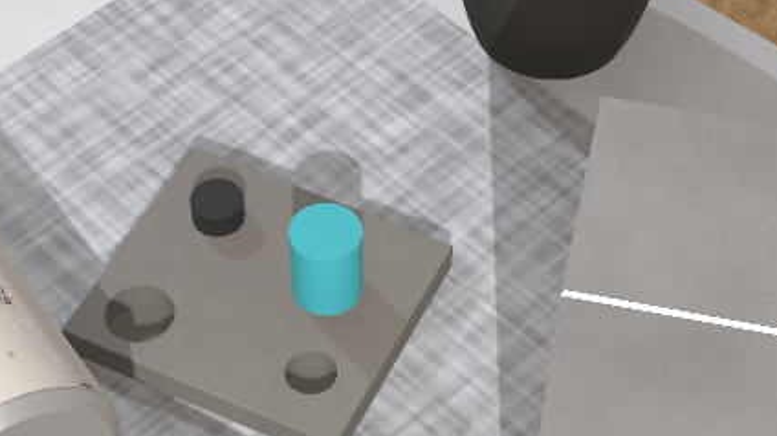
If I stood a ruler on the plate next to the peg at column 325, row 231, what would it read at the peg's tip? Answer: 0.027 m.
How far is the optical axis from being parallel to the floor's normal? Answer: 39 degrees.
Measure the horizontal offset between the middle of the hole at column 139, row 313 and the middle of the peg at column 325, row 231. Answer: 0.058 m.
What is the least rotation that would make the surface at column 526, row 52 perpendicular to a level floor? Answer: 13 degrees.
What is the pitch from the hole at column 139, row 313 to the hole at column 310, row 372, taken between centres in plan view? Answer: 0.057 m.
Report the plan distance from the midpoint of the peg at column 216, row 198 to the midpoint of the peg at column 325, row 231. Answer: 0.045 m.
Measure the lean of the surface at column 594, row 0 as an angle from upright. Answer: 2 degrees.
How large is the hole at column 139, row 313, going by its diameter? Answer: 0.021 m.
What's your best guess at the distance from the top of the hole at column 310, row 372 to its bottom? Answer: 0.009 m.
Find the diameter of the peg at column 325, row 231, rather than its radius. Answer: 0.022 m.
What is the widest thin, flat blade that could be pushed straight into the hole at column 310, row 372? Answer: 0.016 m.
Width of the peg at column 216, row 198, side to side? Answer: 0.017 m.
